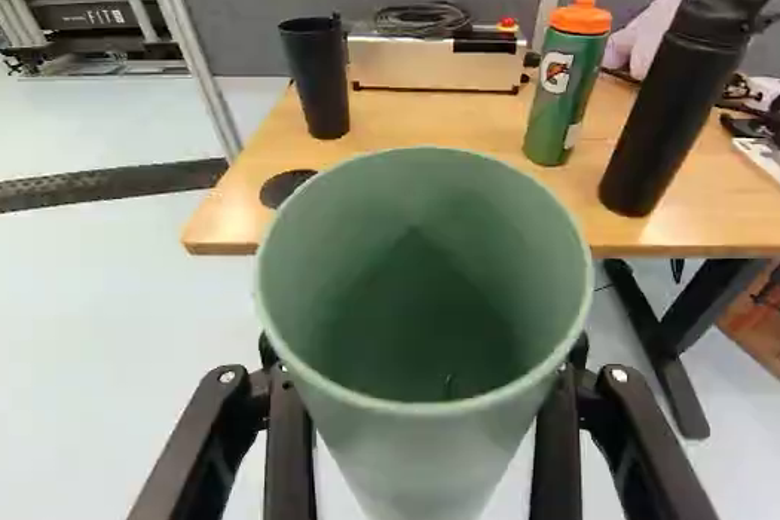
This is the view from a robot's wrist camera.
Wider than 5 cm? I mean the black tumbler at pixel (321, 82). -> Yep.
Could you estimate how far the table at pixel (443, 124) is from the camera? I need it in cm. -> Depth: 64 cm.
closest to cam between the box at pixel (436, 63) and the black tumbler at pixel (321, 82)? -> The black tumbler is nearer the lens.
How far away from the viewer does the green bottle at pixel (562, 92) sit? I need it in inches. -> Roughly 18 in from the viewpoint.
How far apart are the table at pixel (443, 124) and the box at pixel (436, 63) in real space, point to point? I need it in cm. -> roughly 15 cm
